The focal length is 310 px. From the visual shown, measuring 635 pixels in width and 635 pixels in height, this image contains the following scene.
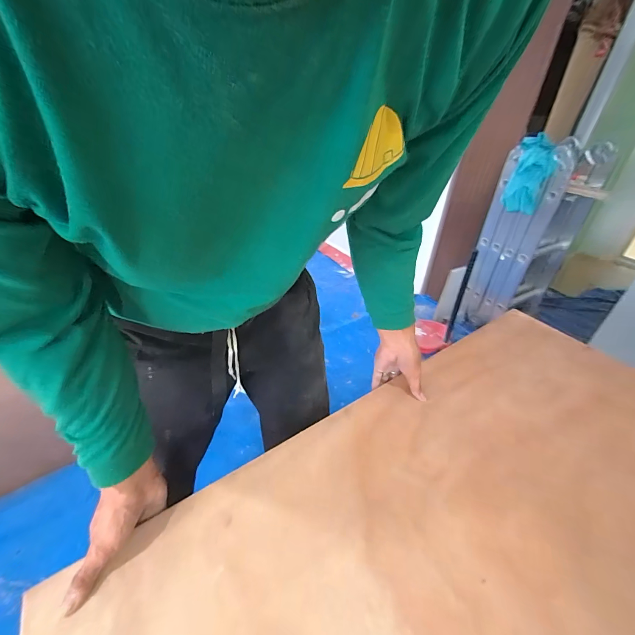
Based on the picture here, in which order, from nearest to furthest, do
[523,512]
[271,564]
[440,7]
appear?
[440,7]
[271,564]
[523,512]

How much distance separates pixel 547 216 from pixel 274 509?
152.5 cm

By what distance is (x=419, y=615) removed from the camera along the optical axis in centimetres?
37.8

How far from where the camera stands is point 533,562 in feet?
1.398

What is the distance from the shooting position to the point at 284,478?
0.510 meters

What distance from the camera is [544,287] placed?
1702 millimetres

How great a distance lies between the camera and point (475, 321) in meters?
1.743

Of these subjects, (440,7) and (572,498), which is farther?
(572,498)

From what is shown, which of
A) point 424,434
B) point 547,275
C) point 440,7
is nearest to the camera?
point 440,7

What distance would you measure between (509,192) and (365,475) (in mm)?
1357

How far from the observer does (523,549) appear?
1.435ft

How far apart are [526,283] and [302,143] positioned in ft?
6.202

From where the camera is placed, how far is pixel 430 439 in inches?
22.18

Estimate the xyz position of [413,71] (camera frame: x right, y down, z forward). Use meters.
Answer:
(0.063, -0.162, 0.206)

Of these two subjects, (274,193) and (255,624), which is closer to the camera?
(274,193)

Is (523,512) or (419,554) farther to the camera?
(523,512)

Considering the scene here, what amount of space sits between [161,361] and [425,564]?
48.5 centimetres

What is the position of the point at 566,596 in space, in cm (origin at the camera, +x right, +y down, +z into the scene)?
(31.8, 35.6, 40.0)

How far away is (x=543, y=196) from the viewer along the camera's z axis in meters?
1.270

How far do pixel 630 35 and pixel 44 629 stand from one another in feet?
8.603

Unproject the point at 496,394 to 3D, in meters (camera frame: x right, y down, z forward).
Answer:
(0.384, 0.165, 0.674)

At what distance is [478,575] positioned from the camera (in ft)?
1.350

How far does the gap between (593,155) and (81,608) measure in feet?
6.669
